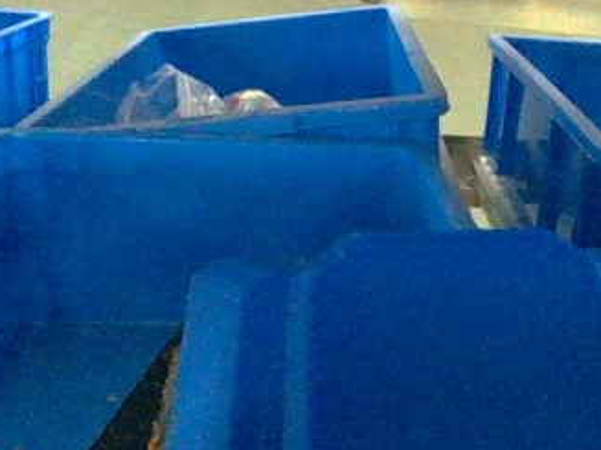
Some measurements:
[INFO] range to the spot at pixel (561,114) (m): 0.651
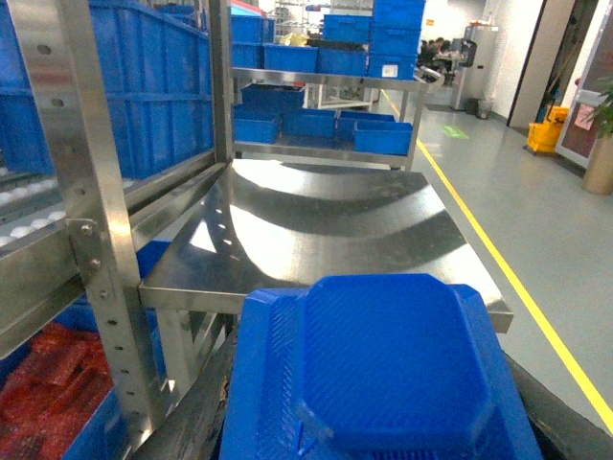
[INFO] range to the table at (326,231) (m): 0.751
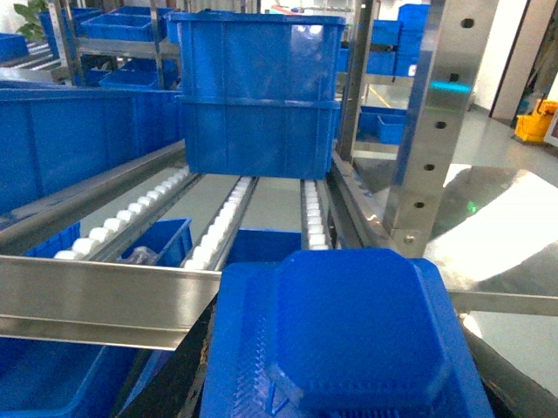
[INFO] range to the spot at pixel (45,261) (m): 0.338
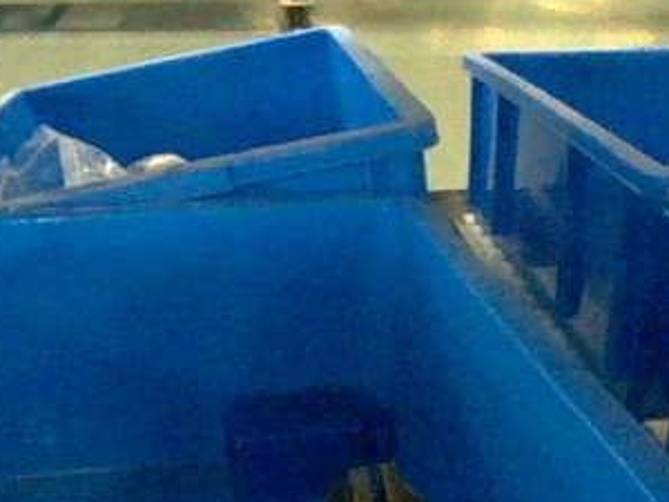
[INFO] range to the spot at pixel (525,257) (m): 0.791
